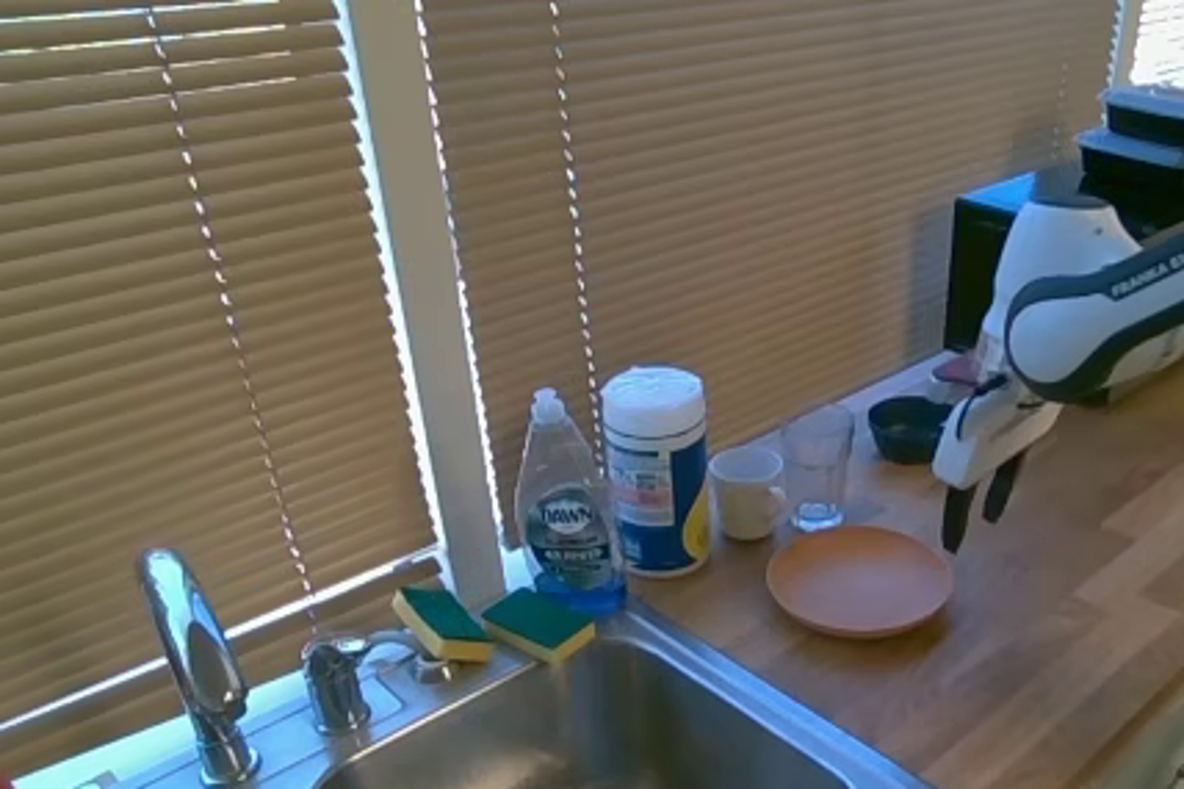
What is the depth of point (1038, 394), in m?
0.888
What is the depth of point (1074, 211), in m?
0.925
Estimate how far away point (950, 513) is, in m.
1.080
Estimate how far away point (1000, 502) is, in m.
1.152
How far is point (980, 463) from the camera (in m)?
1.022
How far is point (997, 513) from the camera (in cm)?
115.9
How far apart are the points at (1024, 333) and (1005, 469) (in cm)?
28.8
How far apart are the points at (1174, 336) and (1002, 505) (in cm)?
29.1
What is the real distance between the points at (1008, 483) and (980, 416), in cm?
17.4
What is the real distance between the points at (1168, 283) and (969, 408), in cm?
22.8
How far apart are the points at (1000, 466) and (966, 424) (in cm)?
16.6
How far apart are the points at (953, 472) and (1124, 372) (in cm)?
18.1
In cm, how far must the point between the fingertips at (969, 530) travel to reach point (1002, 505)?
4.7
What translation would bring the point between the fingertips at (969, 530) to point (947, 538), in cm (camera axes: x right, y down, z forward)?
-3.0, 0.7, -3.8
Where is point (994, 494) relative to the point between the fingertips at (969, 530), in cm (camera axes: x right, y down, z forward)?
2.9, -3.7, 1.5
